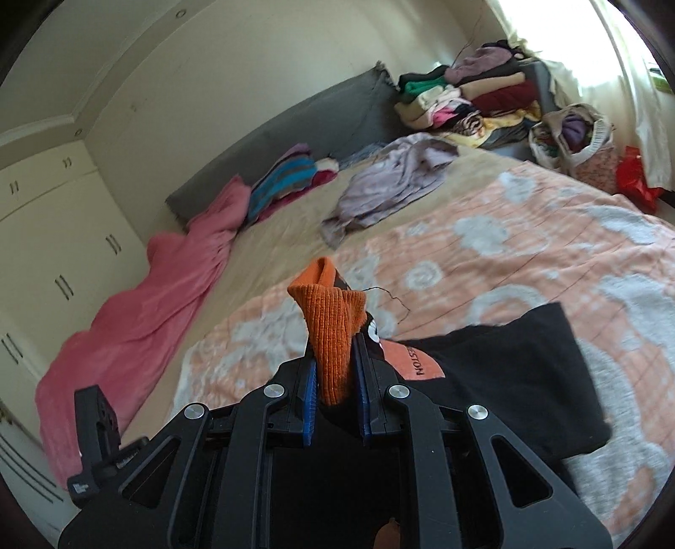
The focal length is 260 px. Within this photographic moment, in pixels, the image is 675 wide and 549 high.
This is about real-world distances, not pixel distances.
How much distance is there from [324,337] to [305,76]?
7.483 ft

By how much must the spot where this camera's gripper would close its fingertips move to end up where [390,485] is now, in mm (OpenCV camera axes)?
(41, 123, 17)

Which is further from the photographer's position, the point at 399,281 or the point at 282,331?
the point at 282,331

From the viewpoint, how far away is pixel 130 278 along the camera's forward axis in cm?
202.1

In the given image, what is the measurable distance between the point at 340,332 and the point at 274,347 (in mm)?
372

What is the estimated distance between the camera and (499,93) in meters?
1.004

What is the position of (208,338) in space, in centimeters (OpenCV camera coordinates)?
(-29.9, 14.4, 54.3)

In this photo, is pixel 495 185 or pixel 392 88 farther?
pixel 392 88

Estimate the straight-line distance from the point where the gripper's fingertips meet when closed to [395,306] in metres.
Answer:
0.262

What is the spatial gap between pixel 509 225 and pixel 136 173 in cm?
296.9

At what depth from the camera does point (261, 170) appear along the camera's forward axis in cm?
182.4

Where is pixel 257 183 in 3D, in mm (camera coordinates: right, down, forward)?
(-571, -676, 1739)

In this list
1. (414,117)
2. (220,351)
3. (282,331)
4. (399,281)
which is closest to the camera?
(399,281)

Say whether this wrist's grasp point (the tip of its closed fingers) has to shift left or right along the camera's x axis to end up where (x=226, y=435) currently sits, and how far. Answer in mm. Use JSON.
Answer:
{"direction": "left", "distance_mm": 33}

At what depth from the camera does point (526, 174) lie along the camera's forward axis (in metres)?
0.455

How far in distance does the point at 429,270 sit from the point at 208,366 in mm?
487

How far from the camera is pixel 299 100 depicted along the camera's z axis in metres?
1.748

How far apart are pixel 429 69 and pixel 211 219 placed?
2.128 m

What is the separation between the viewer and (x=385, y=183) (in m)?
0.710

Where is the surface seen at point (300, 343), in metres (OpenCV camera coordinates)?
(-0.058, 0.109, 0.415)

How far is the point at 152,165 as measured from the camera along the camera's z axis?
1.900m

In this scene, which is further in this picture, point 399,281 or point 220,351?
point 220,351

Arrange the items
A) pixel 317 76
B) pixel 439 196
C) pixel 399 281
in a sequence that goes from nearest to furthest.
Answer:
pixel 399 281, pixel 439 196, pixel 317 76

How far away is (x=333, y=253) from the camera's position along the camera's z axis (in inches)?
25.45

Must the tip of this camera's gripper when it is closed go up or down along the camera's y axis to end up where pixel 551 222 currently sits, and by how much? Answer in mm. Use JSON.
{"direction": "up", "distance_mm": 126}

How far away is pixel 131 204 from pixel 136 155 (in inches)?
21.34

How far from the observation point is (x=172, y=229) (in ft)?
7.267
